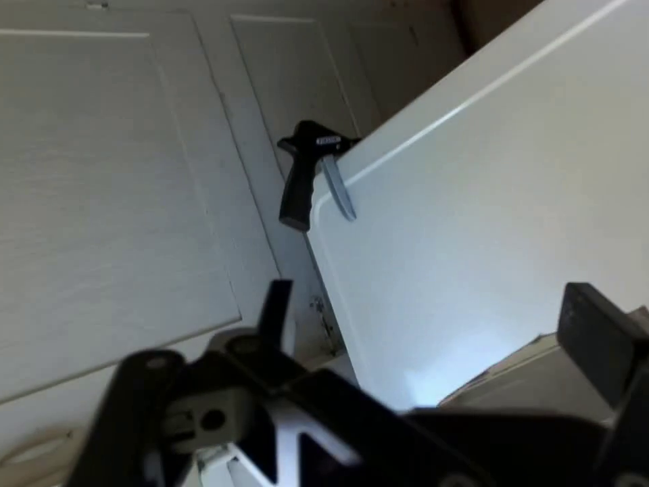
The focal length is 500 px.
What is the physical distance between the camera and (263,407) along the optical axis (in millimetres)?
101

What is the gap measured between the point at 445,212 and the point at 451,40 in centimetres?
110.1

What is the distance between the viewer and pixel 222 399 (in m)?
0.113

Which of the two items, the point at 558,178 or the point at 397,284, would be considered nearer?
the point at 558,178

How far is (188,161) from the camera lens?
0.936 meters

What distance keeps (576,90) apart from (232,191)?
683 mm

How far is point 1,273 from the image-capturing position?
0.742m

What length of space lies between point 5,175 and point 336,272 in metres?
0.533

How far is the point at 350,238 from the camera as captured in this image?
0.709 metres

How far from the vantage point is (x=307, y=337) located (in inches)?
38.58

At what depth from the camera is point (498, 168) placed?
49.0 cm

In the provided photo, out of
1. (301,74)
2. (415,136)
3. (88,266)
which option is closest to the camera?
(415,136)

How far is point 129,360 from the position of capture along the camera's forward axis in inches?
4.28

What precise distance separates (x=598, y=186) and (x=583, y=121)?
0.184 ft

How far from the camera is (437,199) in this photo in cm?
56.2

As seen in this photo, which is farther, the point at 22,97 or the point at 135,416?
the point at 22,97

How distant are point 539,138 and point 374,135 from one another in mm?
220

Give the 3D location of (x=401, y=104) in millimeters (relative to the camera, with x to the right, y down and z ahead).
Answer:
(201, -361, 1289)

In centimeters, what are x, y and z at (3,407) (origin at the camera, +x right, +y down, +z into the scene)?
(-45.3, 23.2, 70.7)

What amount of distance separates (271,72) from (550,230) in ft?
2.603

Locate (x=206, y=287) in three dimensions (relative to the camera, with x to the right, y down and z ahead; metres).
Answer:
(-0.213, 0.080, 0.897)

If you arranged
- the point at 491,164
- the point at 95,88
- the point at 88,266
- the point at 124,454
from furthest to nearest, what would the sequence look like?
1. the point at 95,88
2. the point at 88,266
3. the point at 491,164
4. the point at 124,454
